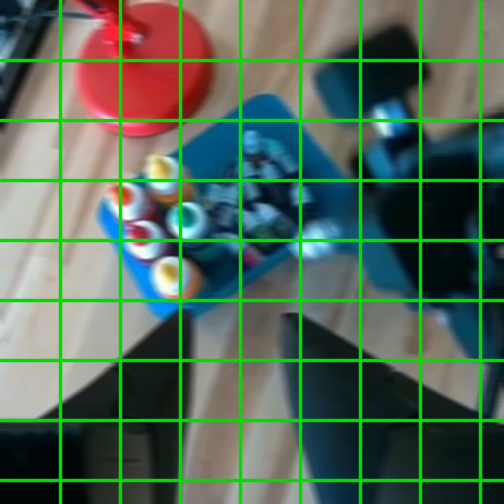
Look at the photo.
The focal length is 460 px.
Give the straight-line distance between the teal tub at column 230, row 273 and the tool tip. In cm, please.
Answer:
30.8 centimeters
